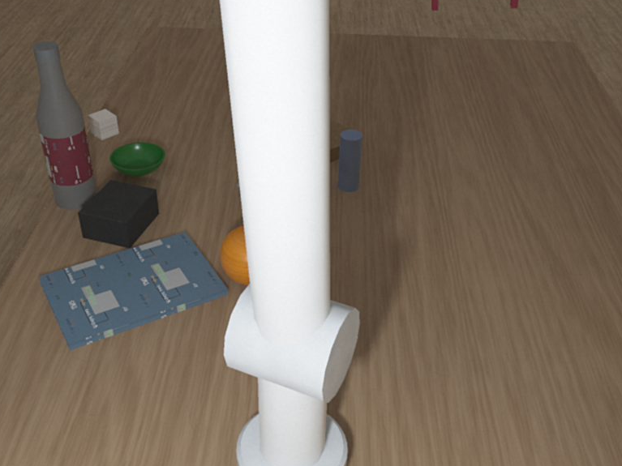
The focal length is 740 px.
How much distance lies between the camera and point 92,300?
2.890 ft

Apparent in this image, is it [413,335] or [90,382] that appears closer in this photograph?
[90,382]

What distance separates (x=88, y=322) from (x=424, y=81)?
830 mm

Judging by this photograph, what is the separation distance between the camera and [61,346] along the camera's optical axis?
0.832 metres

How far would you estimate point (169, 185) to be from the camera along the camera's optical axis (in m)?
1.100

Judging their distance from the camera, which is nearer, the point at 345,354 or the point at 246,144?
the point at 246,144

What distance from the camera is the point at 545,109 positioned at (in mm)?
1326

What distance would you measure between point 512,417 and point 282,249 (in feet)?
1.300

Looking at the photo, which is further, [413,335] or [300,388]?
[413,335]

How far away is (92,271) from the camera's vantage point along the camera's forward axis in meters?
0.922

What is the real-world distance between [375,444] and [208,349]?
0.221 meters

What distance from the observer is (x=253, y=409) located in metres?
0.766

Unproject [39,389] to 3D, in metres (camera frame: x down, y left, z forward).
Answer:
(0.166, 0.287, 0.781)

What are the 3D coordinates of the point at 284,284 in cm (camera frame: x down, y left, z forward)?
(3.7, 1.9, 52.1)

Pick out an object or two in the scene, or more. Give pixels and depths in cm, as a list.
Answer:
- bowl (137, 158): 114.9 cm
- cylinder (349, 160): 106.4 cm
- book (130, 288): 89.9 cm
- block (103, 124): 119.0 cm

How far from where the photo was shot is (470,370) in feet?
2.680

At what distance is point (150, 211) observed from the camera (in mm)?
1012

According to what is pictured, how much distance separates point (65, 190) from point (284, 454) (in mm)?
551
